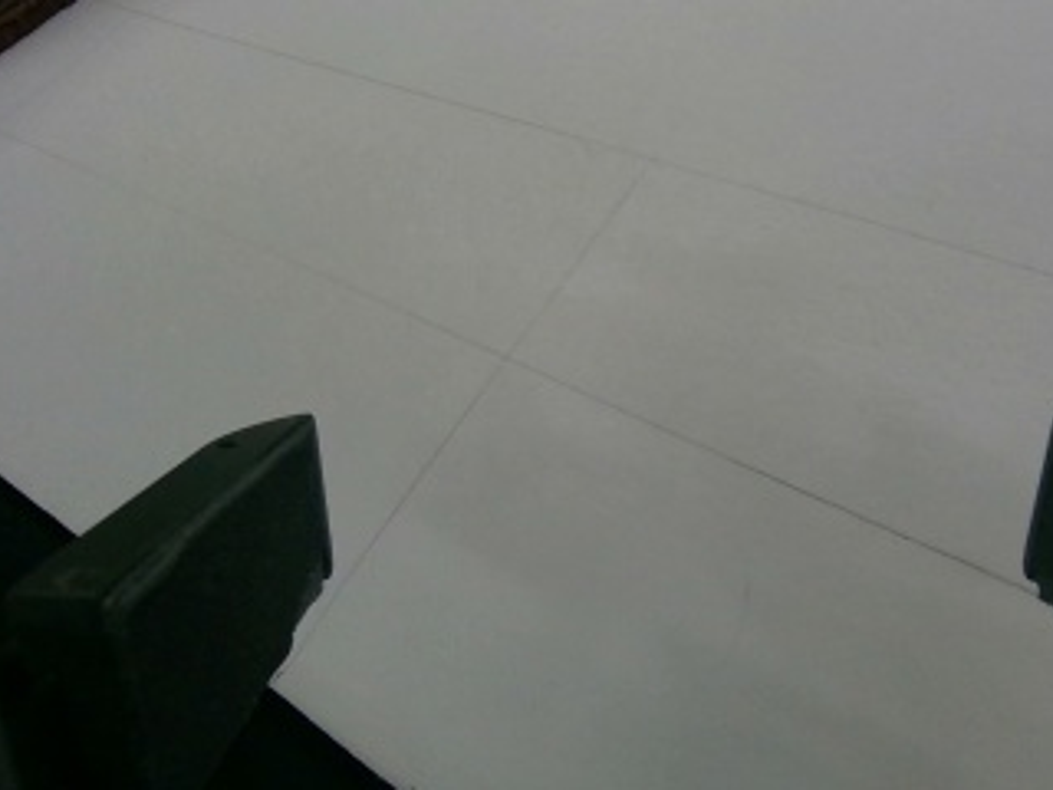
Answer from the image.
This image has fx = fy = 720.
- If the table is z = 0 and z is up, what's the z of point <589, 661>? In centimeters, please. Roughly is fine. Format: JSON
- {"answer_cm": 0}
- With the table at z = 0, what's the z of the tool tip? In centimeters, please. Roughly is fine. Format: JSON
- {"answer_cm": 8}
